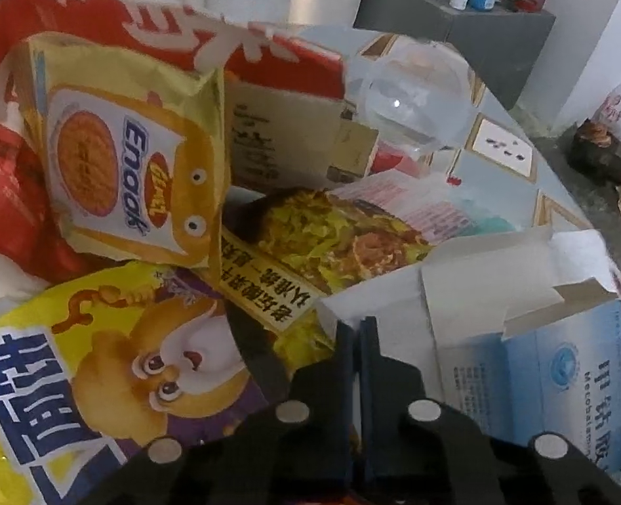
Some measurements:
What is the direct line distance between the point at (526, 418) and the point at (519, 32), in inches?
43.1
Tell me how far into the scene the point at (432, 45) sits, measured from the camera. Answer in inches.
16.0
Which is farther away in this picture, the point at (587, 470) or the point at (526, 418)?
point at (526, 418)
Report the point-to-point distance between the point at (608, 337) and the point at (111, 276). Answer in inches.
7.0
Could you work out the distance between the point at (587, 470) and the point at (138, 50), in inches?
5.8
Between the point at (608, 337) and the point at (519, 32), which is at greater depth?
point at (519, 32)
